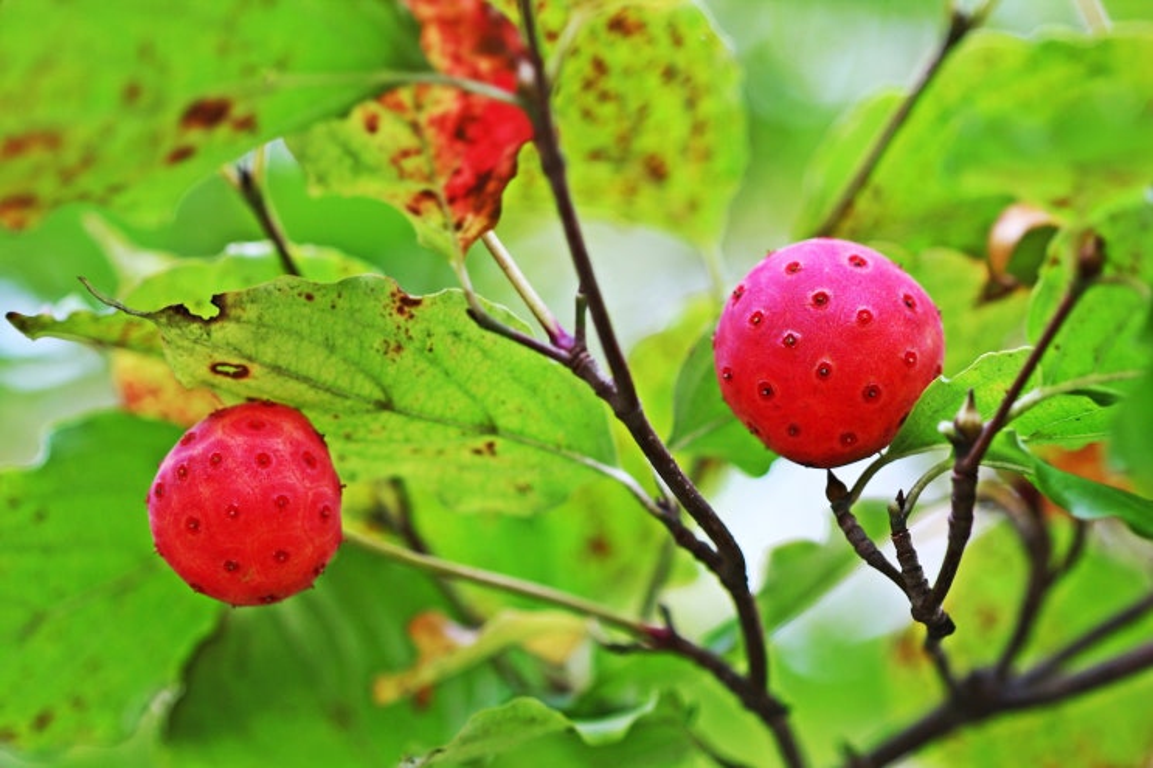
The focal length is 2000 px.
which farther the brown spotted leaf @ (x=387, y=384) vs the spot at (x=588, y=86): spot at (x=588, y=86)
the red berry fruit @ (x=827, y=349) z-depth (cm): 18
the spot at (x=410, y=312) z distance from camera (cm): 19
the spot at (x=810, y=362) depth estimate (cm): 18
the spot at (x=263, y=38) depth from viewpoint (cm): 18
